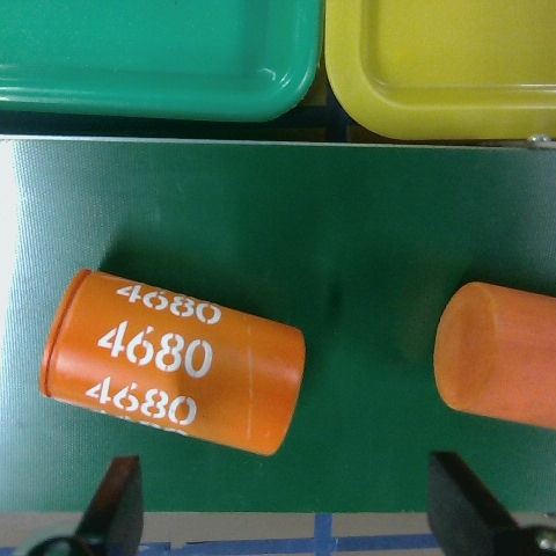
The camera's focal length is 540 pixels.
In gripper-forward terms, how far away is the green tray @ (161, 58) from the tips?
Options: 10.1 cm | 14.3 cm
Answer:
10.1 cm
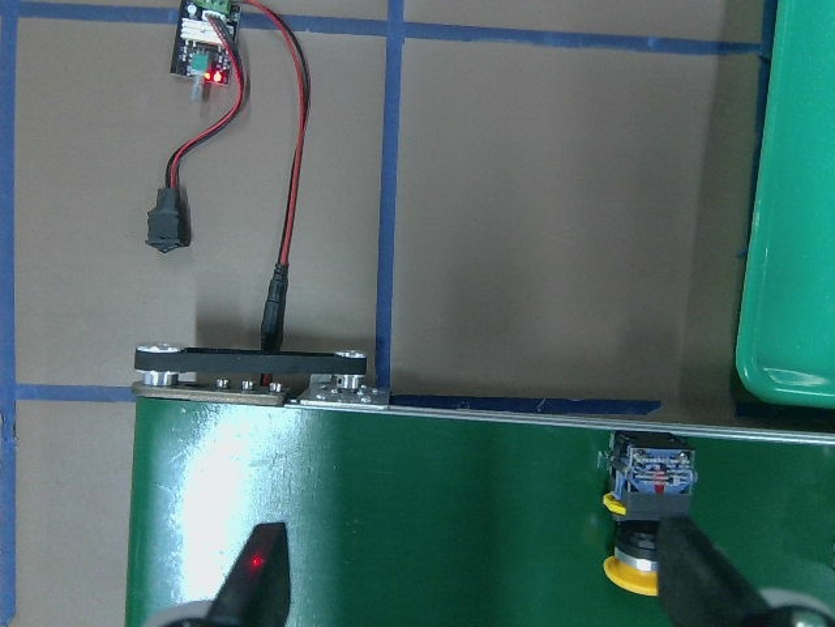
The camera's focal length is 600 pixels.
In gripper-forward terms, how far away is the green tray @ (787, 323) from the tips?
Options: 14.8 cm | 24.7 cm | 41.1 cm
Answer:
24.7 cm
